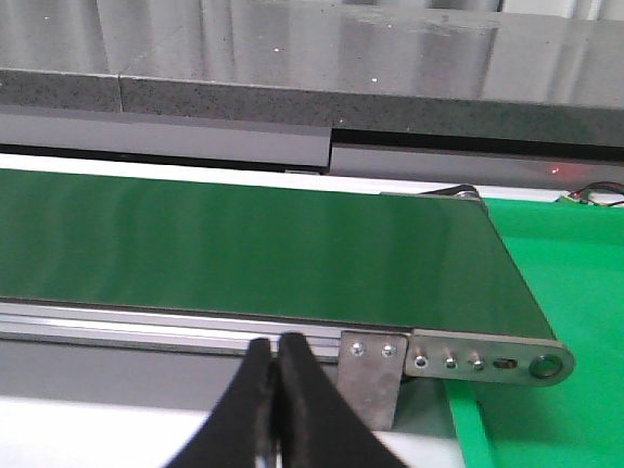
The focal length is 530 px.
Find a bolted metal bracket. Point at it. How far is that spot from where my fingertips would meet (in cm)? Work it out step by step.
Where the fingertips would meet: pixel (286, 377), depth ≈ 11.7 cm
Bolted metal bracket: pixel (371, 356), depth ≈ 27.4 cm
Forward = object depth − fingertip depth = 27.4 − 11.7 = 15.7 cm
Right of the fingertips ≈ 4.8 cm
Down from the fingertips ≈ 3.3 cm
Distance = √(forward² + right² + down²) = √(15.7² + 4.8² + 3.3²) = 16.7 cm
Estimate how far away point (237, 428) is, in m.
0.078
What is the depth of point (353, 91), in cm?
53.0
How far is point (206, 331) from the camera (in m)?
0.277
